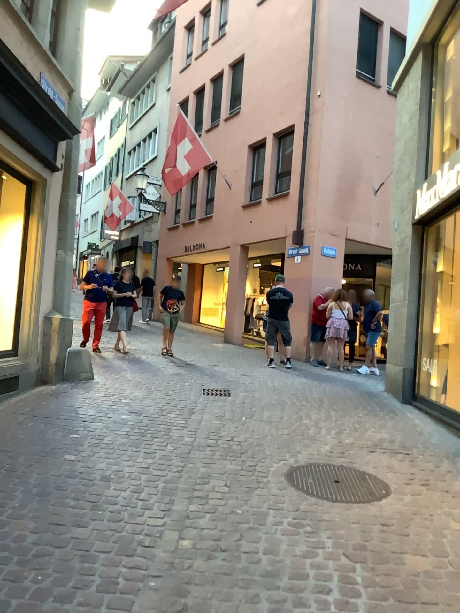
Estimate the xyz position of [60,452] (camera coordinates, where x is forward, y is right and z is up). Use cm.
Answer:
(369, -123, -111)

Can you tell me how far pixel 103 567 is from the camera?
2.30 m

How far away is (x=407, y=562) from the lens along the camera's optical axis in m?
2.48

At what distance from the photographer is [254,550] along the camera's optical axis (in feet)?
8.30

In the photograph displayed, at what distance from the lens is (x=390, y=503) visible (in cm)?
324

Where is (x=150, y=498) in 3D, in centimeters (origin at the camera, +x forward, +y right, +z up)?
(308, -47, -120)

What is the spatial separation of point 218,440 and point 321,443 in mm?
911

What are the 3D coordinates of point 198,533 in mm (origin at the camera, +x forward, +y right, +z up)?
(2672, -159, -1231)

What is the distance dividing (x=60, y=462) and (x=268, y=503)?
147 cm

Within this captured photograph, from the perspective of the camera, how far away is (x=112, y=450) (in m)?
3.88

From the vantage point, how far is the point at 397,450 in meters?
4.38

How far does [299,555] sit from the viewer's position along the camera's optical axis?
98.3 inches

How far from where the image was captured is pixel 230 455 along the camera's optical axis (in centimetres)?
400

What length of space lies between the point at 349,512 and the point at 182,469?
3.93ft

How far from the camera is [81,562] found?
2.31 meters
